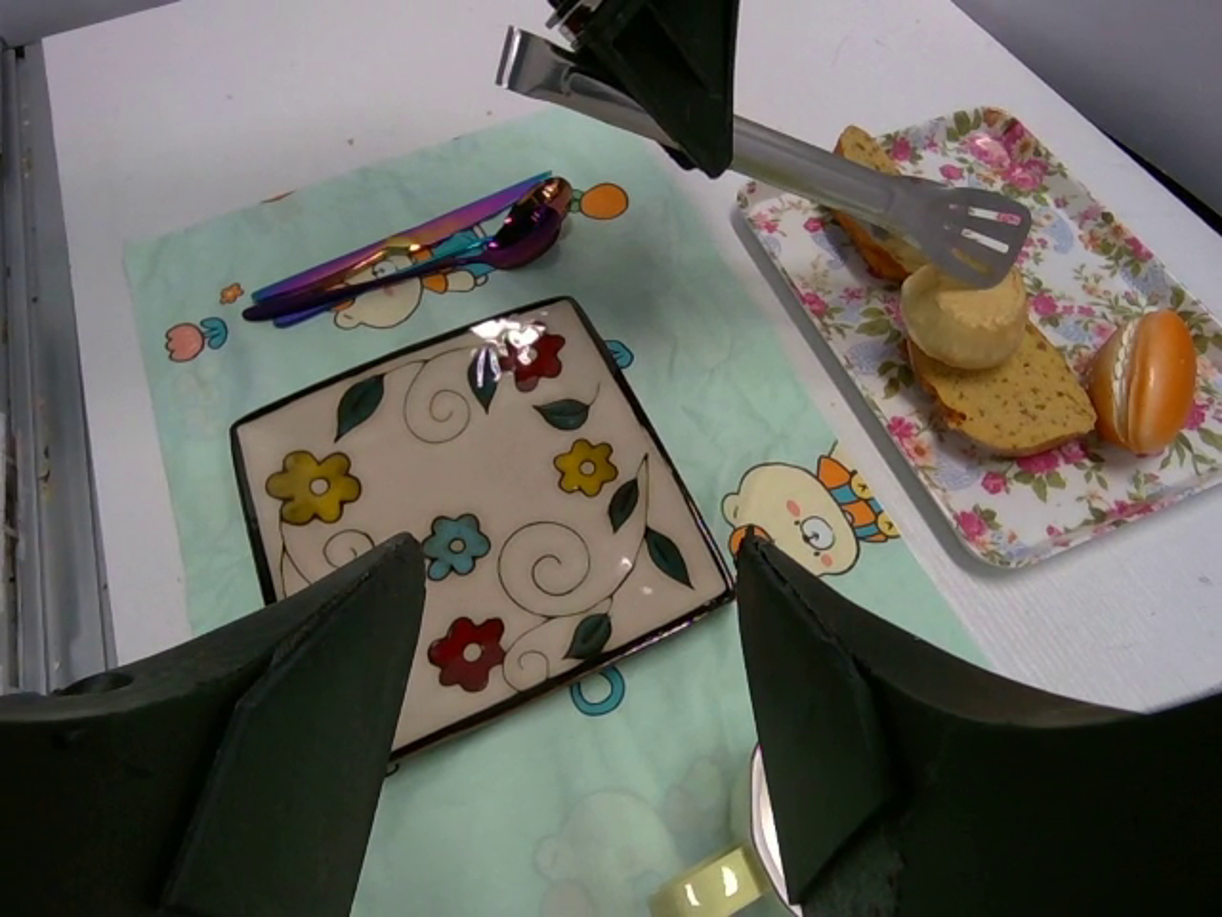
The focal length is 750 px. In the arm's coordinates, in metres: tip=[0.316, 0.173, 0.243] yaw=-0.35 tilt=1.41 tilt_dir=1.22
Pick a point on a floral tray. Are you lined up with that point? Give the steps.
Floral tray: pixel (955, 501)
Going straight down, the gripper lands at: (604, 749)
Error right in the image ≈ 0.184 m
Error up in the image ≈ 0.125 m
Image right, in the arm's axes = (cos(yaw), sin(yaw)) = (cos(-0.35), sin(-0.35)) = (0.939, -0.343)
Image up, in the arm's axes = (-sin(yaw), cos(yaw)) = (0.343, 0.939)
Move = error right × image right + error up × image up = 0.184 × (0.939, -0.343) + 0.125 × (0.343, 0.939) = (0.216, 0.054) m
Goal = tip + move = (0.316, 0.173) + (0.216, 0.054) = (0.532, 0.227) m
Length of the move = √(0.216² + 0.054²) = 0.223 m
Lined up (within 0.02 m)? 0.223 ≥ 0.02, so no
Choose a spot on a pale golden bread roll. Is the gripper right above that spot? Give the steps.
Pale golden bread roll: pixel (965, 316)
Going straight down, the gripper lands at: (604, 749)
Error right in the image ≈ 0.181 m
Error up in the image ≈ 0.197 m
Image right, in the arm's axes = (cos(yaw), sin(yaw)) = (cos(-0.35), sin(-0.35)) = (0.939, -0.343)
Image up, in the arm's axes = (-sin(yaw), cos(yaw)) = (0.343, 0.939)
Move = error right × image right + error up × image up = 0.181 × (0.939, -0.343) + 0.197 × (0.343, 0.939) = (0.238, 0.123) m
Goal = tip + move = (0.316, 0.173) + (0.238, 0.123) = (0.554, 0.296) m
Length of the move = √(0.238² + 0.123²) = 0.268 m
Lined up (within 0.02 m)? 0.268 ≥ 0.02, so no
